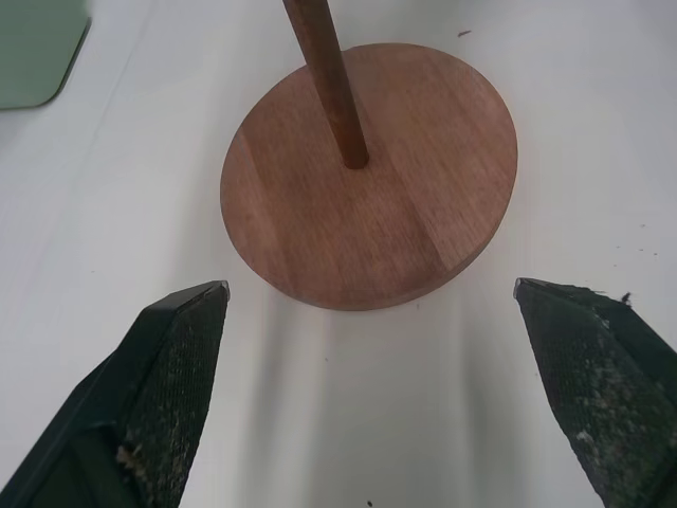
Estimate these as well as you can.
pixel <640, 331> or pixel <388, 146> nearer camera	pixel <640, 331>
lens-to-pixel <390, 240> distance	17.8 cm
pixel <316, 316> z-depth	18.5 cm
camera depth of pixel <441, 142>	18.8 cm
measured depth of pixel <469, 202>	17.5 cm
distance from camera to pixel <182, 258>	21.6 cm
